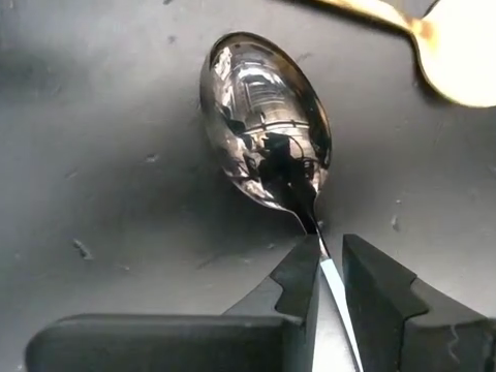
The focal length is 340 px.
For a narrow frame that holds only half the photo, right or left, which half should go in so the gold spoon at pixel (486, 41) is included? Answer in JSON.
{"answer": "right"}
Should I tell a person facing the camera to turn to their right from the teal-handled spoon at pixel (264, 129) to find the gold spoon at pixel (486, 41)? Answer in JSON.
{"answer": "no"}
